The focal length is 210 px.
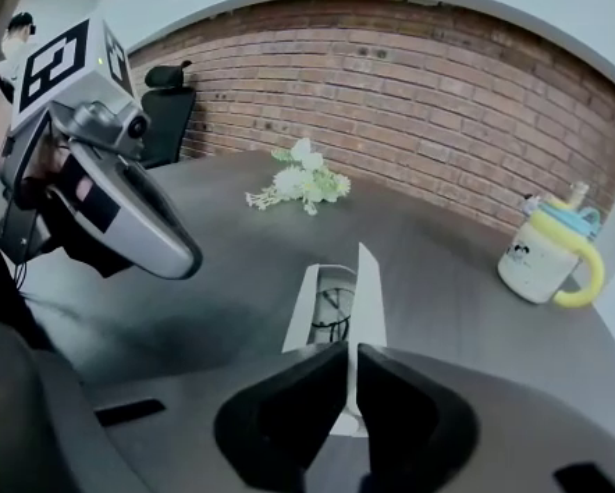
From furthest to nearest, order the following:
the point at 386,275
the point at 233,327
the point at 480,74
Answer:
1. the point at 480,74
2. the point at 386,275
3. the point at 233,327

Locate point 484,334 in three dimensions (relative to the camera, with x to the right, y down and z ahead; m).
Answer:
(0.203, 0.108, 0.181)

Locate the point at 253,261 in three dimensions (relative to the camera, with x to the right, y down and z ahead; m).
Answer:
(-0.067, 0.018, 0.264)

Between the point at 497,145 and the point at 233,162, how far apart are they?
2.862 ft

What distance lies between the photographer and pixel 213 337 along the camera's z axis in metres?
0.173

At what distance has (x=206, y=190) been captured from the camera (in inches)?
17.02

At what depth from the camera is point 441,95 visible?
0.516 meters

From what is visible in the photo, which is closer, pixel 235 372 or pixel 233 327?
pixel 235 372

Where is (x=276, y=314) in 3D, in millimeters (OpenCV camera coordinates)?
(-31, 65, 201)

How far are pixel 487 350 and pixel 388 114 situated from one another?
2.513 feet

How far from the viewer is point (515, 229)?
0.541 meters

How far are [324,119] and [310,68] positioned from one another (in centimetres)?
22.2

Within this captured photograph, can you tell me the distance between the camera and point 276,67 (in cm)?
77.2

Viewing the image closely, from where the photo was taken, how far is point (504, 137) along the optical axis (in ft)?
1.496

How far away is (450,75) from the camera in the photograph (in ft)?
1.546

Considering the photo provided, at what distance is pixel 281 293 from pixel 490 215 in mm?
789

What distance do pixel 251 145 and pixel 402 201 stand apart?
2.705 ft

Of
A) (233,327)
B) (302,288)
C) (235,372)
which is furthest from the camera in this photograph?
(302,288)

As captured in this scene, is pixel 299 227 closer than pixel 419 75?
Yes

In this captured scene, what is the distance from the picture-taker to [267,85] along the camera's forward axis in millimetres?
830

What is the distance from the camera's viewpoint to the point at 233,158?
26.96 inches

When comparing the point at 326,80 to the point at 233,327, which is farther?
the point at 326,80

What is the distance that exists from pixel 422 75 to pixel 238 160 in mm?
679
